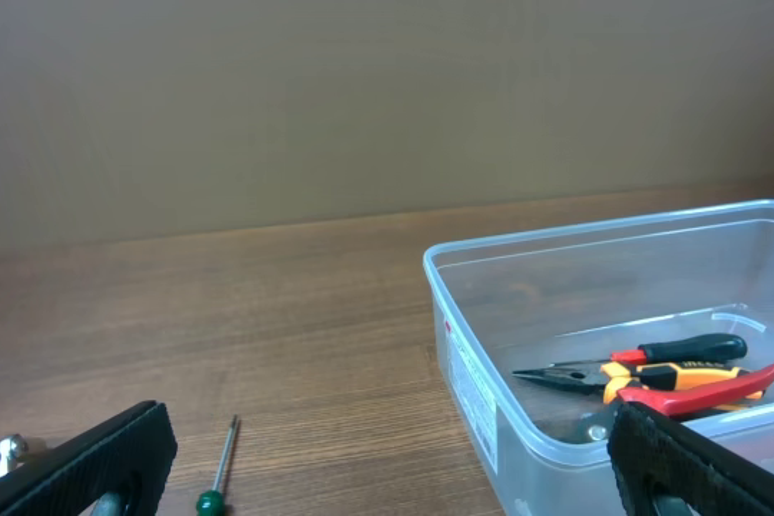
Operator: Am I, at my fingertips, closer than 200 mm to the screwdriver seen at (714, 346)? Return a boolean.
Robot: false
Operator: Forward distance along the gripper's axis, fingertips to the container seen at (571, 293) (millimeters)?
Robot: about 252 mm
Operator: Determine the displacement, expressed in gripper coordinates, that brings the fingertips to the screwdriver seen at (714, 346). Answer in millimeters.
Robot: 235 mm to the right, then 135 mm down, then 207 mm forward
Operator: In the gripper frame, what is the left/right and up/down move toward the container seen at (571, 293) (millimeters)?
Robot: 141 mm to the right, then 116 mm down
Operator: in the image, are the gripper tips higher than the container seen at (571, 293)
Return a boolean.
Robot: false
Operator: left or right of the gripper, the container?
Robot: right
